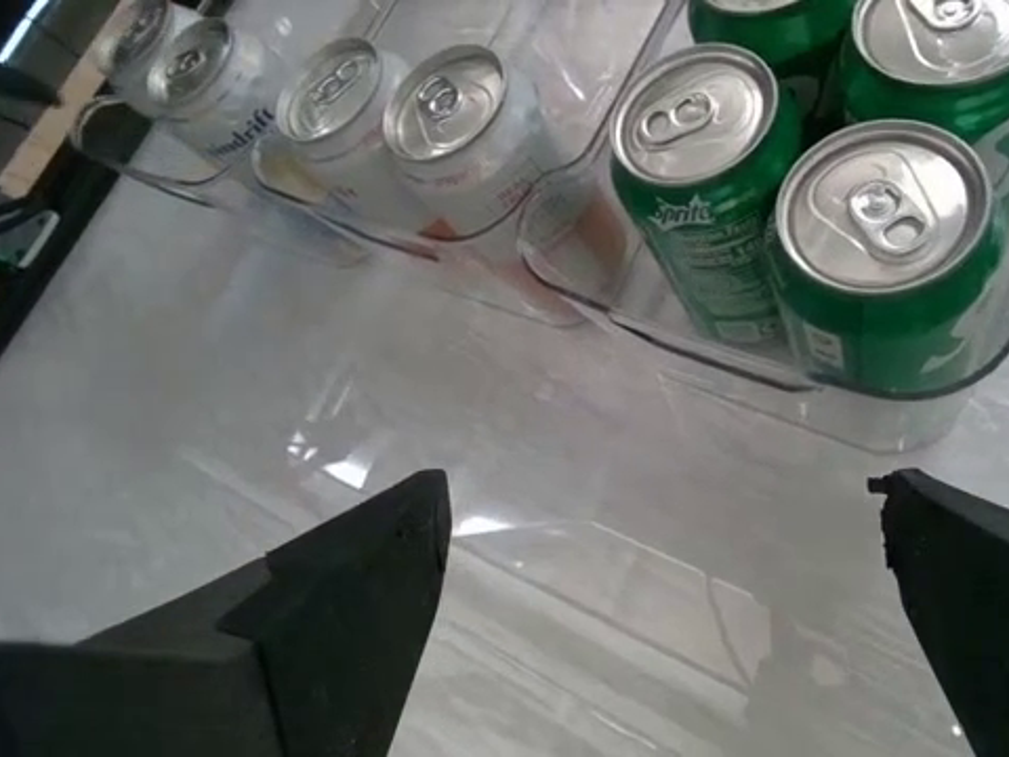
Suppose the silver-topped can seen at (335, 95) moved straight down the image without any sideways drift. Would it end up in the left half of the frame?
yes
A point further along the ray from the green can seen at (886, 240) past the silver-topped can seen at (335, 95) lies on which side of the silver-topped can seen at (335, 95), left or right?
left
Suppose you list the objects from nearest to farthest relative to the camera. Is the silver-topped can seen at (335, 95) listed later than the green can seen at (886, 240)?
yes
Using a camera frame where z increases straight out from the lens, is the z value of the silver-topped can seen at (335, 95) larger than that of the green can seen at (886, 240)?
yes
